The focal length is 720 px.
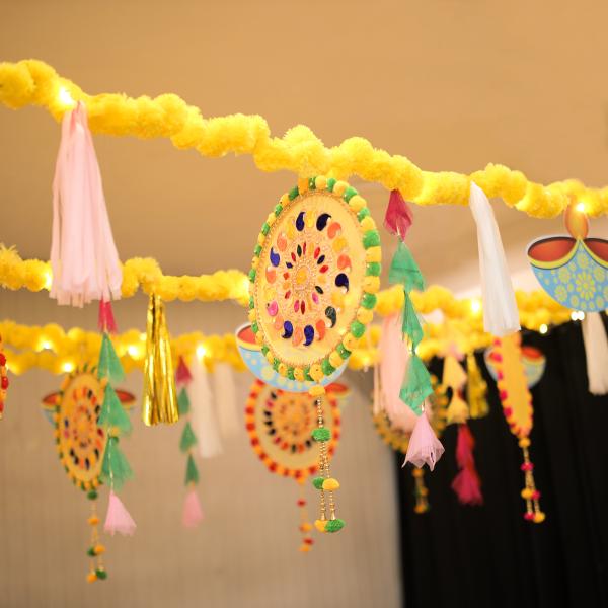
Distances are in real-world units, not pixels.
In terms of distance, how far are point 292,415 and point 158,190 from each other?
4.92 feet

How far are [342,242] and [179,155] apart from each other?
1.89 meters

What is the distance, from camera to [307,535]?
5.52 m

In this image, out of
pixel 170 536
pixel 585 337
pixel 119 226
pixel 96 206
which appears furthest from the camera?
pixel 170 536

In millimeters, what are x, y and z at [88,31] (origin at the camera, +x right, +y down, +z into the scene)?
(-773, -977, 2580)

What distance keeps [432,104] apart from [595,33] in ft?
2.43

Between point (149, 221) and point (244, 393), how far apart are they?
76.8 inches

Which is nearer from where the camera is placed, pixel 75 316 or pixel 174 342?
pixel 174 342

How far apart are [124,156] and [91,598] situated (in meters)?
2.95

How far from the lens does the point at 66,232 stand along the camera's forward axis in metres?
1.72

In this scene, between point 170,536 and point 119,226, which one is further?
point 170,536

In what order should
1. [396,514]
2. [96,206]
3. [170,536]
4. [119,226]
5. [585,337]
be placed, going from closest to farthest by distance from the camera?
[96,206]
[585,337]
[119,226]
[170,536]
[396,514]

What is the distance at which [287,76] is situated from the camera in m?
2.92

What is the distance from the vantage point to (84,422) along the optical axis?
136 inches

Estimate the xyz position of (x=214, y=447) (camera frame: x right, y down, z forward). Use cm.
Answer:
(-44, 70, 351)

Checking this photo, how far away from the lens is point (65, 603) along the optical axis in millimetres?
4602

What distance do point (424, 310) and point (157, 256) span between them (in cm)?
214

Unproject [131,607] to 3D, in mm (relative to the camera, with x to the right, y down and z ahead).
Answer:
(-1173, 2061, 4879)

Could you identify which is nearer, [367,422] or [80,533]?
[80,533]

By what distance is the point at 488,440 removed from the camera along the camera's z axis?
5.38 m

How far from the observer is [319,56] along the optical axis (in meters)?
2.79

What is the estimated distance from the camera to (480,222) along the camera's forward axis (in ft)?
7.63

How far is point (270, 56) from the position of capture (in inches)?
109
